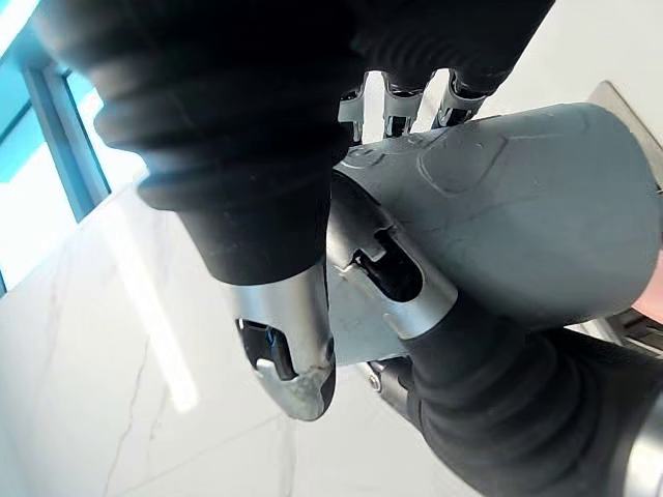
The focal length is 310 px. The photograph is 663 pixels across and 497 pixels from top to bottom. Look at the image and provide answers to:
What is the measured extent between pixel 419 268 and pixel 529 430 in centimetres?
4.6

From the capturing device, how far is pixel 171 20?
0.040 m

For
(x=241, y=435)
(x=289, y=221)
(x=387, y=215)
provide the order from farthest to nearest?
(x=241, y=435)
(x=387, y=215)
(x=289, y=221)

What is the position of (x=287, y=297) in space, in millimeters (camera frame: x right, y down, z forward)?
(-8, 8, 66)

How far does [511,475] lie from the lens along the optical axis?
0.077 meters

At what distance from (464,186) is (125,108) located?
8.3cm

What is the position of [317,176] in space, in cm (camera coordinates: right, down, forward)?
(-0.1, -1.6, 5.8)

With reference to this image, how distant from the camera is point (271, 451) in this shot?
623mm

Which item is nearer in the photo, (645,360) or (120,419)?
(645,360)

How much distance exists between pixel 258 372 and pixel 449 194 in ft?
0.233

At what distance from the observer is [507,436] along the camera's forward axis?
7.6 centimetres

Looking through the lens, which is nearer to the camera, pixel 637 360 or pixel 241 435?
pixel 637 360

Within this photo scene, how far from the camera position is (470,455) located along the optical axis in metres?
0.082

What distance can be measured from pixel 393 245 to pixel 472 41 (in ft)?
0.160

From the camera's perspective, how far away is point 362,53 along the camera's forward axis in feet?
0.204

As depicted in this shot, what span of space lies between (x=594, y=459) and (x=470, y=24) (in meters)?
0.099

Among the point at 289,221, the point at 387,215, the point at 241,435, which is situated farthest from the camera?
the point at 241,435

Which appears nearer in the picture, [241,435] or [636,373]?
[636,373]

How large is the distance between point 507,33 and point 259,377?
0.095 m

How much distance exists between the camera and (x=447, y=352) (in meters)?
0.078

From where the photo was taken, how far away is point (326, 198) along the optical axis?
63 mm

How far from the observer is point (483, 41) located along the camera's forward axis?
0.070 meters

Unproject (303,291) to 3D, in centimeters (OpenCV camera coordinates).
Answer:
(-0.4, 0.6, 6.6)
